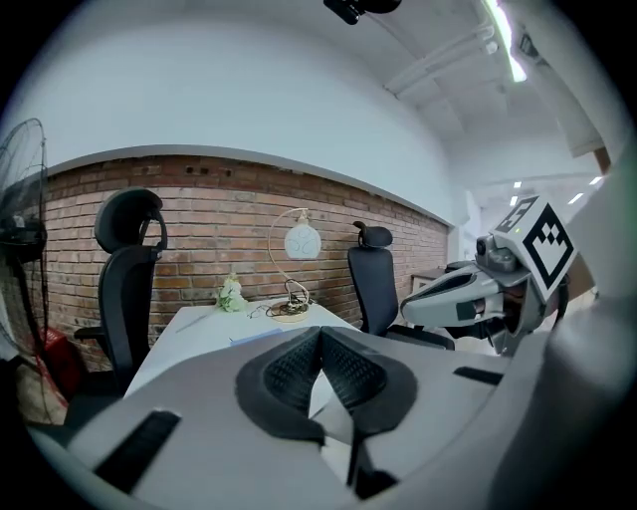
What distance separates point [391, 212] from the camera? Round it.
127 centimeters

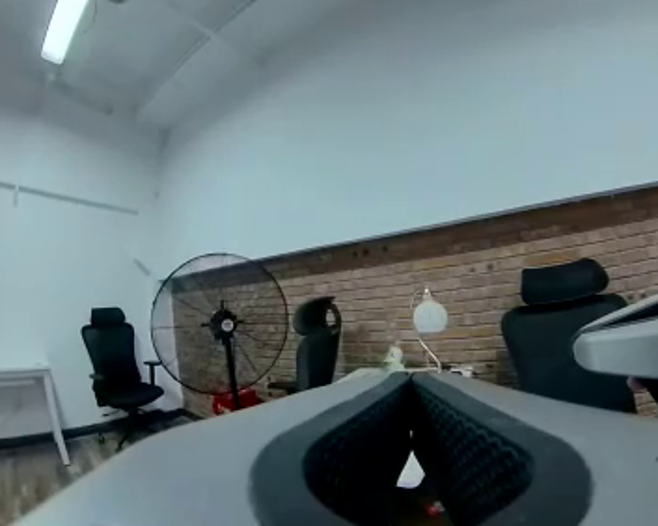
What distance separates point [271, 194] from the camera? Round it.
186 centimeters

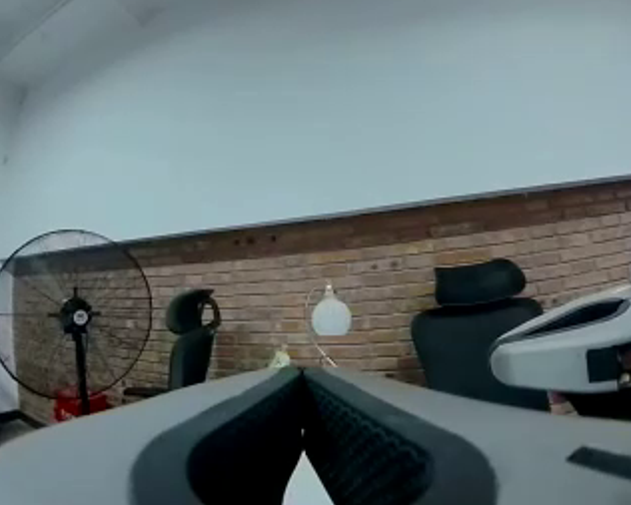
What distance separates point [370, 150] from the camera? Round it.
119 centimeters

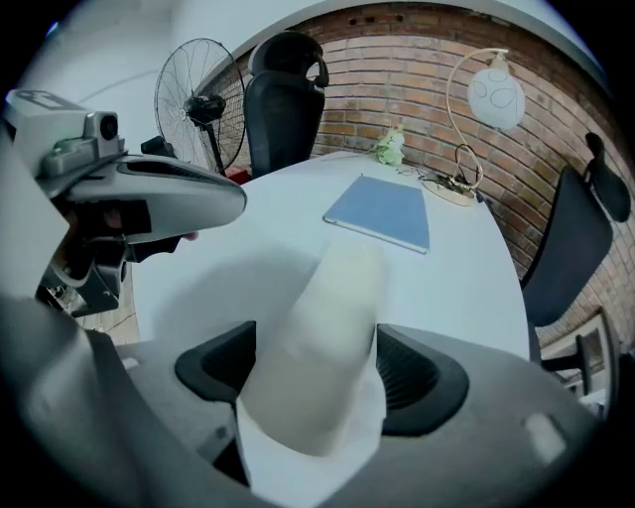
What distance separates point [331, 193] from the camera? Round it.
29 centimeters

